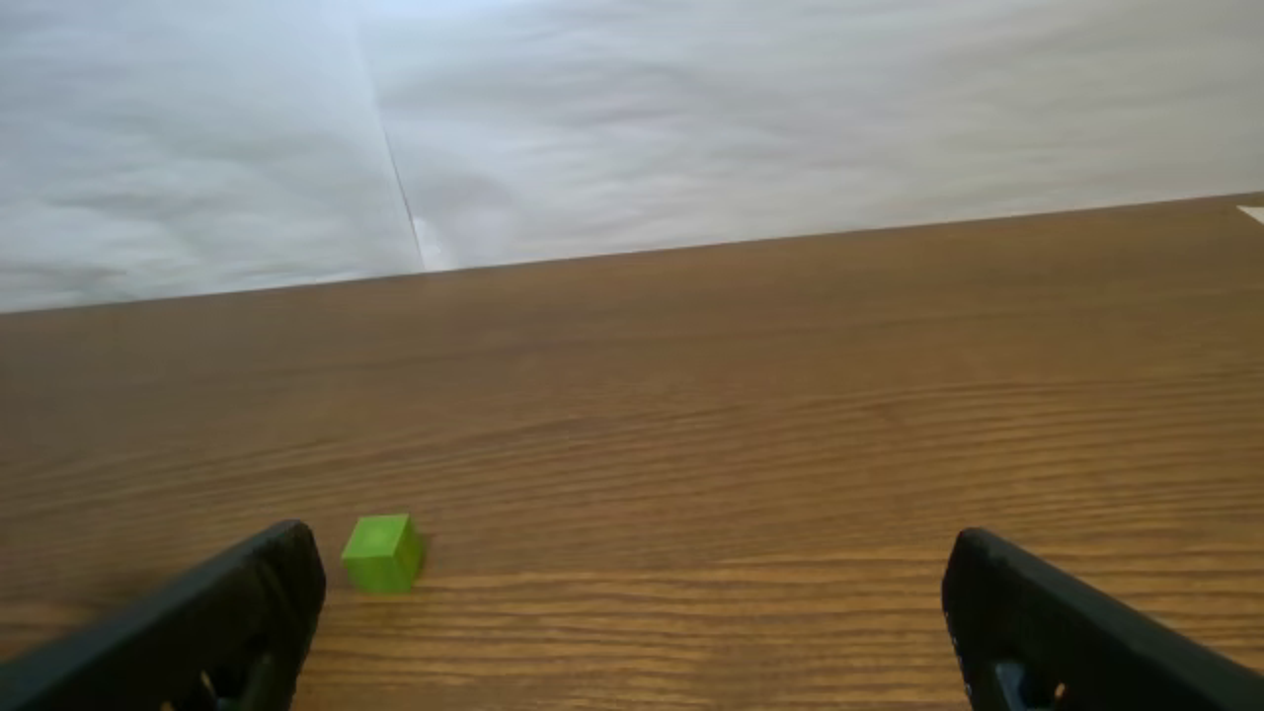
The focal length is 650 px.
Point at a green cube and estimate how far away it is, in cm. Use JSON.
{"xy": [384, 552], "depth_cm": 31.4}
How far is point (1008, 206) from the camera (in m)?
0.62
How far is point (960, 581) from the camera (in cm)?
9.4
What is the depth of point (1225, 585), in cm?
27.0
